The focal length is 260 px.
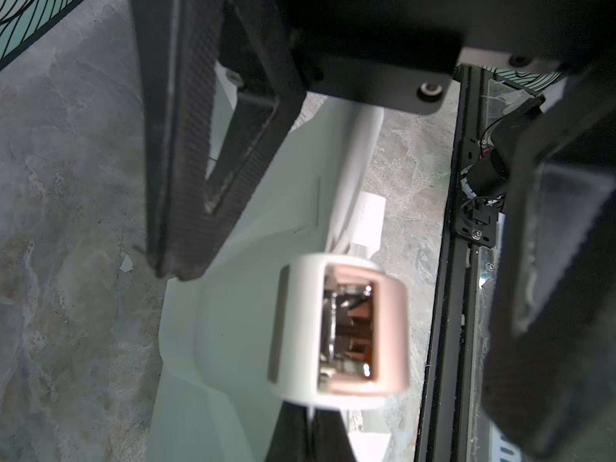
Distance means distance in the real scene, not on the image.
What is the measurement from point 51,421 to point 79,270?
14.2 centimetres

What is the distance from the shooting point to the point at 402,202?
0.41m

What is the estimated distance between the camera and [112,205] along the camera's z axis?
1.099 feet

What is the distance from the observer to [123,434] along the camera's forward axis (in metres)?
0.26

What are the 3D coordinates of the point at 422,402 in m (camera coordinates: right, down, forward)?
(0.140, 0.197, 0.314)

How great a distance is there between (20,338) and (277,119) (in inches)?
14.78

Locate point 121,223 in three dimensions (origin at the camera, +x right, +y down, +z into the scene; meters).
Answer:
(-0.238, -0.009, 0.329)

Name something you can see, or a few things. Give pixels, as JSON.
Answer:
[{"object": "single stapler", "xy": [341, 331]}]

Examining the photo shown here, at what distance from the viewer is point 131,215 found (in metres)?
0.34

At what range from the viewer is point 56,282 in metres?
0.29

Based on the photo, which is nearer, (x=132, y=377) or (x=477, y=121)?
(x=132, y=377)

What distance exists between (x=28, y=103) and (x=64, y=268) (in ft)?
0.82

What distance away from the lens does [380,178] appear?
41.8cm

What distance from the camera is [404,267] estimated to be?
370 millimetres

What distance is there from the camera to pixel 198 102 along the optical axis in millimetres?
54

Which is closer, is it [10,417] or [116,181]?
[10,417]

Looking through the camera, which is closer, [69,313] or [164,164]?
[164,164]

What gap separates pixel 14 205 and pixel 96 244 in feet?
0.37
